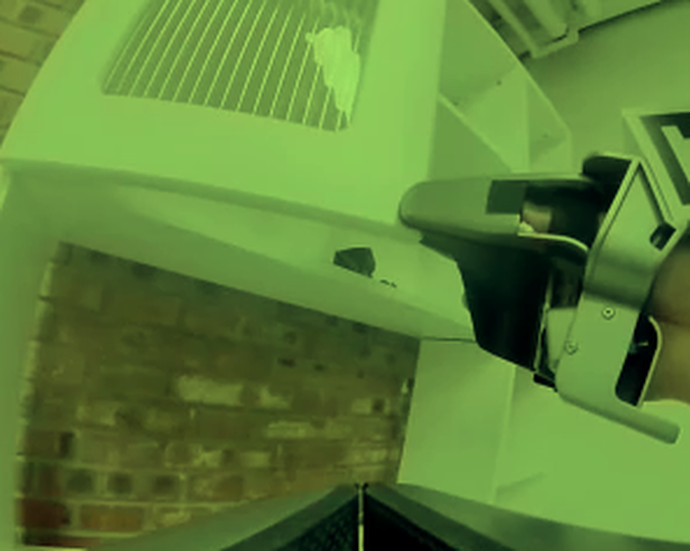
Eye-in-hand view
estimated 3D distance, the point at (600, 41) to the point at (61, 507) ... 220.4 cm
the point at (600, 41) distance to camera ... 117.7 cm
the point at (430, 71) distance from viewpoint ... 23.7 cm
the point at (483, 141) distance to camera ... 57.7 cm
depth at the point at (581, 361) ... 12.9 cm
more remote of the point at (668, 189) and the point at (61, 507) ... the point at (61, 507)
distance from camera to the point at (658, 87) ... 94.9 cm
